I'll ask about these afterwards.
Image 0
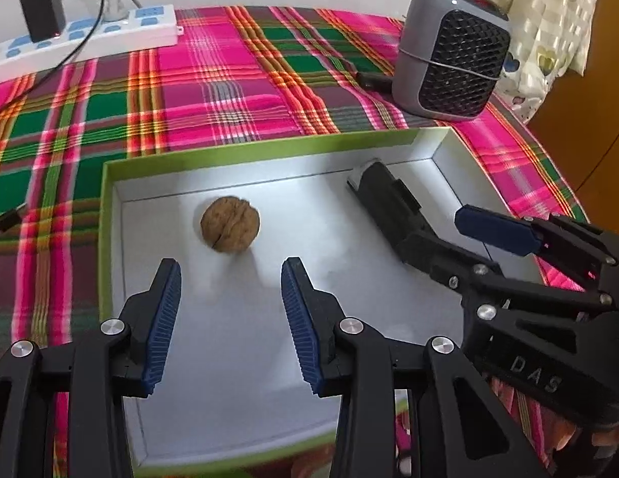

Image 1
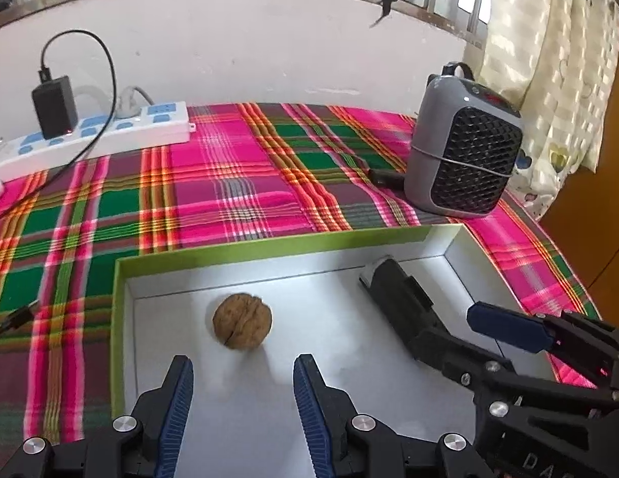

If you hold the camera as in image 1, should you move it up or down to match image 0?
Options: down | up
down
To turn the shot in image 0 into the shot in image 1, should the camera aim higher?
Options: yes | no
yes
